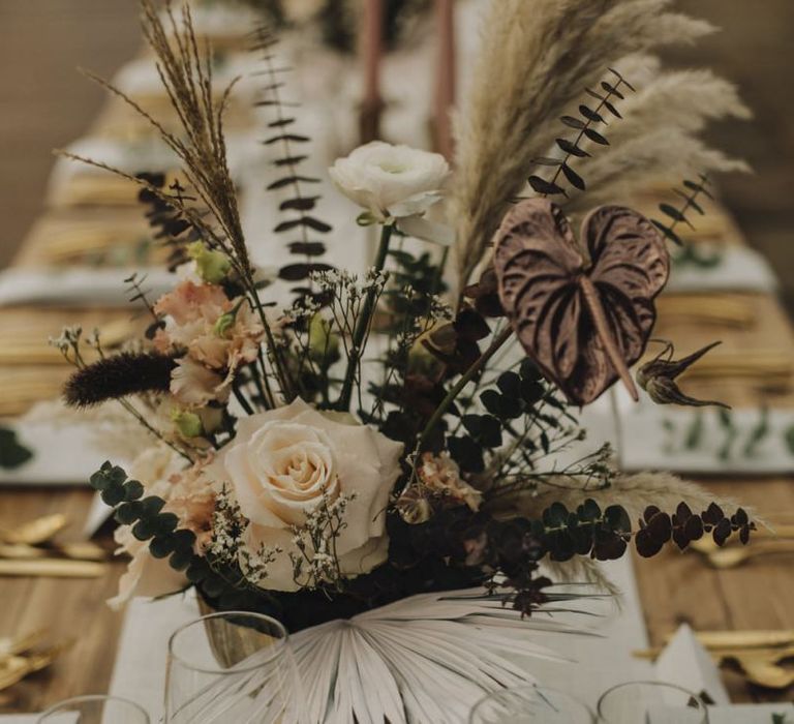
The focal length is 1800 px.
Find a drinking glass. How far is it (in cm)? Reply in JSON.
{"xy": [529, 707], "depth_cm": 96.4}
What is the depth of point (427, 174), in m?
1.03
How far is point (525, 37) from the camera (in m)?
1.03
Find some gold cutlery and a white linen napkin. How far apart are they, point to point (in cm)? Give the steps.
Gold cutlery: pixel (708, 309), depth ≈ 184.7 cm
White linen napkin: pixel (727, 274), depth ≈ 192.6 cm
Offset across the image ≈ 5.2 cm
Depth offset = 192.6 − 184.7 = 7.9 cm
Distance = √(offset across the image² + depth offset²) = √(5.2² + 7.9²) = 9.5 cm
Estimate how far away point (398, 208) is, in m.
1.03
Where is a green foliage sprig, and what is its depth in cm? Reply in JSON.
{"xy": [293, 174], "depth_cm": 116.3}
